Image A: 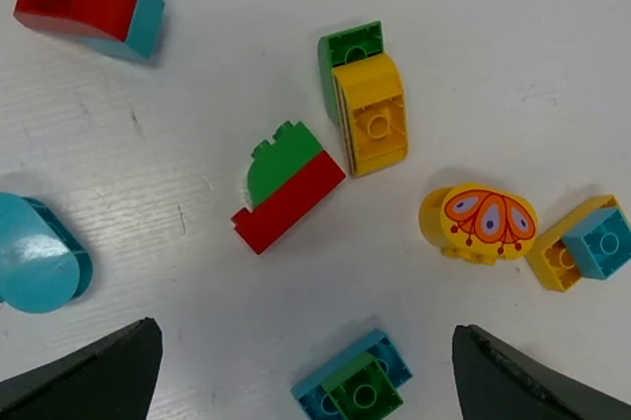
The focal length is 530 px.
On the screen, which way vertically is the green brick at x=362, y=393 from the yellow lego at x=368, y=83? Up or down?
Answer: down
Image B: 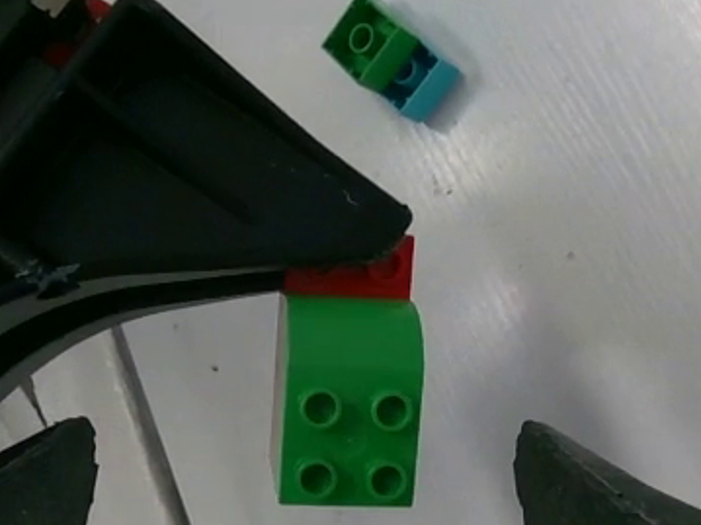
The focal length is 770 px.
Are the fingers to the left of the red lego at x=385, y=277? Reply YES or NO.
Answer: YES
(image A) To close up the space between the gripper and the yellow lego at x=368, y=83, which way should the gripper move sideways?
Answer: right
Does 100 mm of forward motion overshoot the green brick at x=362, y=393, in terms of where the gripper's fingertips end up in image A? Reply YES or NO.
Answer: YES
